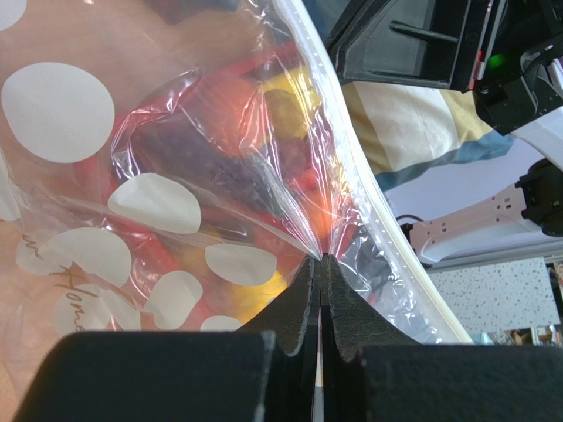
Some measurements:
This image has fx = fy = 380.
| the spot at 396,91 distance from viewpoint (mm) | 668 |
| depth at the spot at 404,63 (mm) | 182 |
| farther object (the spot at 481,307 | the spot at 432,208) | spot at 481,307 |
| camera range gap the spot at 511,58 over the spot at 387,229 (mm) | 156 |
| depth reading for the spot at 486,133 (mm) | 724 |
| range the spot at 486,133 to the spot at 511,58 (mm) | 524 |
| estimated 3D distance, the spot at 404,63 to the spot at 432,208 (mm) | 860 |
